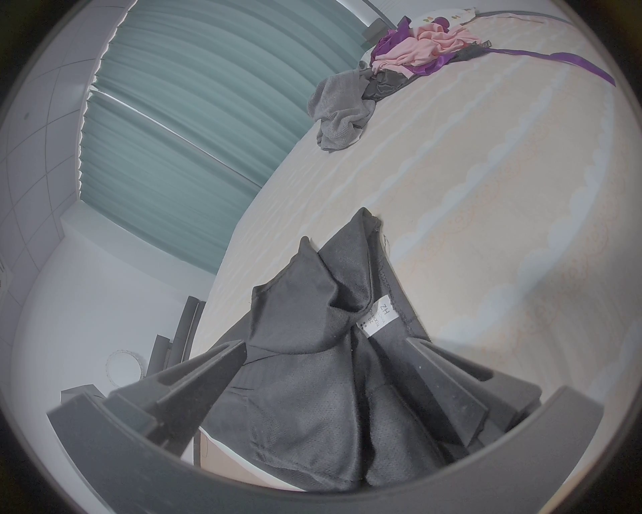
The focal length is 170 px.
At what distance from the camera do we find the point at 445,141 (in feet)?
0.434

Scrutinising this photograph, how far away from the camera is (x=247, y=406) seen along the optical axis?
16.0 cm

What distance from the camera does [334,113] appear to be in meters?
0.273

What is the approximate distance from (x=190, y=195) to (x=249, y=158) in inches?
30.85

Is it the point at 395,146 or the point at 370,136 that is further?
the point at 370,136

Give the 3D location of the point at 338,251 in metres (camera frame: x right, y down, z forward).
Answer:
(0.017, -0.006, 0.163)

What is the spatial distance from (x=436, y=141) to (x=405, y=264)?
0.142 m

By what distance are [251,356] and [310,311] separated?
13.1 cm

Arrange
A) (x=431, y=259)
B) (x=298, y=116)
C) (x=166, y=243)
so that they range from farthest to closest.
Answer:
(x=166, y=243) > (x=298, y=116) > (x=431, y=259)

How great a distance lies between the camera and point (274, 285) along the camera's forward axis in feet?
0.812

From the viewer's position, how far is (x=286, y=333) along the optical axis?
0.555 feet

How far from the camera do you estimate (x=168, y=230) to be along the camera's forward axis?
5.683 feet

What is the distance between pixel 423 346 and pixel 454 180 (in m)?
0.128

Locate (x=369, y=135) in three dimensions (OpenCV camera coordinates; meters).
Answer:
(0.086, -0.217, 0.264)

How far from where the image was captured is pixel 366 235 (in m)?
0.150

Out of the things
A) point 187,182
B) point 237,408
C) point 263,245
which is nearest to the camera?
point 237,408

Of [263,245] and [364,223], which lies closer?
[364,223]

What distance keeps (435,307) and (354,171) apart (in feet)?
0.727

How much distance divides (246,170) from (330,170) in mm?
1486

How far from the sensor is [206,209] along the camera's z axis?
1.661m

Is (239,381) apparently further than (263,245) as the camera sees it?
No

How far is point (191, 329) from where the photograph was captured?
179.5cm

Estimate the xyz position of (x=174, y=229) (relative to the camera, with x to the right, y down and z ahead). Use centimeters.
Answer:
(-182.2, -35.5, 174.0)
